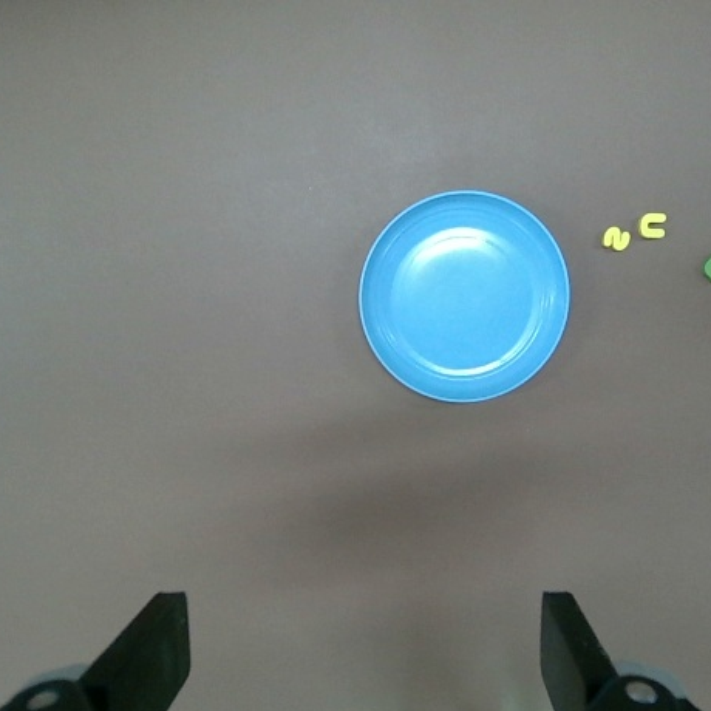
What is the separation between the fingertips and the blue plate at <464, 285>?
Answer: 44.7 centimetres
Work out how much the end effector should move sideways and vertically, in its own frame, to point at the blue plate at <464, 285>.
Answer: 6.7 centimetres to the right; 11.4 centimetres up
